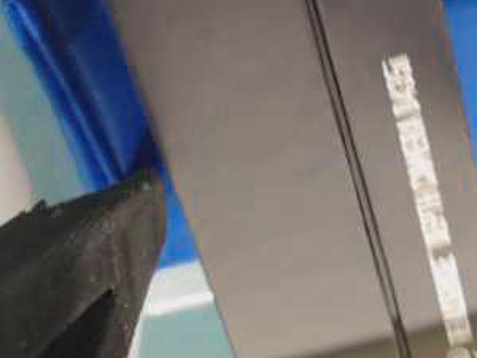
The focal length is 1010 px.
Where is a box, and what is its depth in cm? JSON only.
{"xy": [309, 104], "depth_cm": 16.9}
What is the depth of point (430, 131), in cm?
17.4
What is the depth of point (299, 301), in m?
0.187
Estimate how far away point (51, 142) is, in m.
0.236
